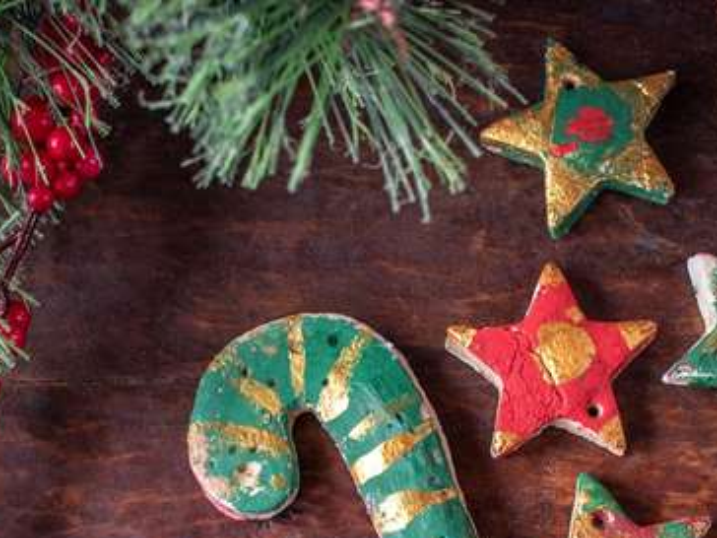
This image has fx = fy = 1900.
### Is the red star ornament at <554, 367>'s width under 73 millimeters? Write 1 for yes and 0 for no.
1

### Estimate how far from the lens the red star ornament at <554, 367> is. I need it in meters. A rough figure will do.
0.49 meters

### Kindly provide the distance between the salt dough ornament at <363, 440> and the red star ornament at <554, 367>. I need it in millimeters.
53 millimeters

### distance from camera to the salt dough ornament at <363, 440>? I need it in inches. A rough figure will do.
19 inches

